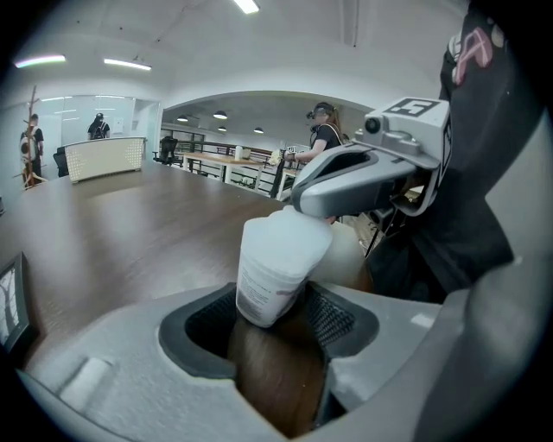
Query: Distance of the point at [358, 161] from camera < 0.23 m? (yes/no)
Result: Yes
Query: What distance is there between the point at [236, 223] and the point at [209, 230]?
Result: About 0.051 m
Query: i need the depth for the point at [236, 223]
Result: About 0.228 m
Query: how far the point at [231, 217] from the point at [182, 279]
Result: About 0.147 m
